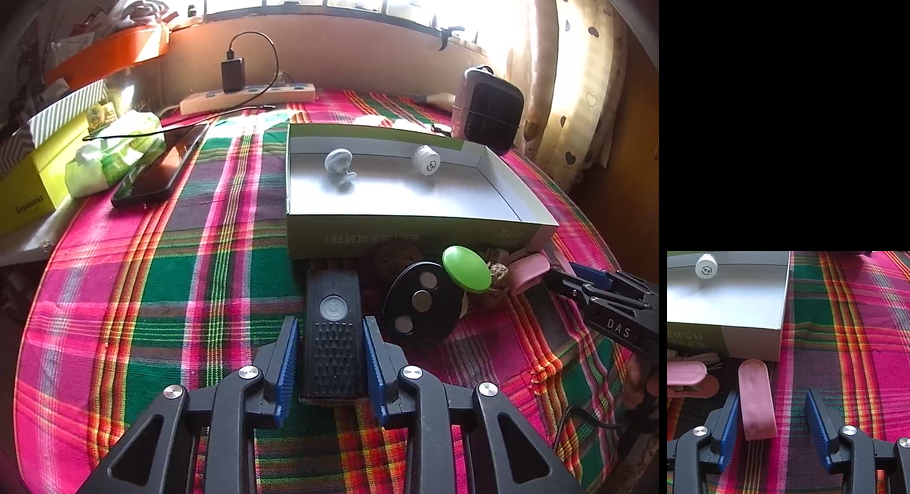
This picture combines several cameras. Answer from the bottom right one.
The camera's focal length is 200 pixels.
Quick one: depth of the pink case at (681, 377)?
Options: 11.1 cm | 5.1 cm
11.1 cm

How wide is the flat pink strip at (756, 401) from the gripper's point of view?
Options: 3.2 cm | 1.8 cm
1.8 cm

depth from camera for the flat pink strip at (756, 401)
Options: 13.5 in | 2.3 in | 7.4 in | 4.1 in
4.1 in

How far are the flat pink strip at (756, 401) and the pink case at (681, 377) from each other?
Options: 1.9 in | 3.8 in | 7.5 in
1.9 in

